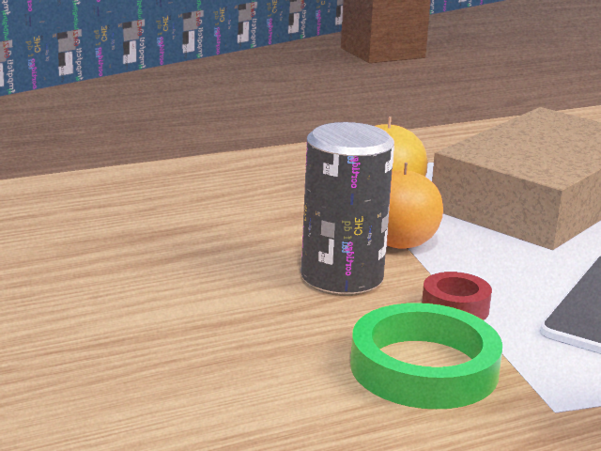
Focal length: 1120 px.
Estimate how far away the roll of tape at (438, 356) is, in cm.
74.9
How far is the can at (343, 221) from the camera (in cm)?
86.3
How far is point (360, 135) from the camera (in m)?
0.85
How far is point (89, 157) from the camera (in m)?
2.95
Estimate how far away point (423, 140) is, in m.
1.22
